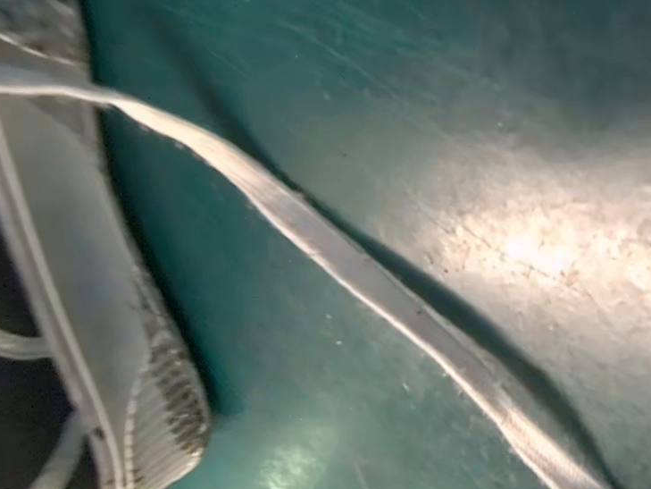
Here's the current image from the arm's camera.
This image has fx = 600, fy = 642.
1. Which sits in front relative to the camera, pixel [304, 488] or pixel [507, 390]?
Pixel [507, 390].
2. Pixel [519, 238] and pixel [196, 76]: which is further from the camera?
Pixel [196, 76].
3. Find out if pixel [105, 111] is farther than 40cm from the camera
No.
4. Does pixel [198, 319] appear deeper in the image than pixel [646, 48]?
Yes.
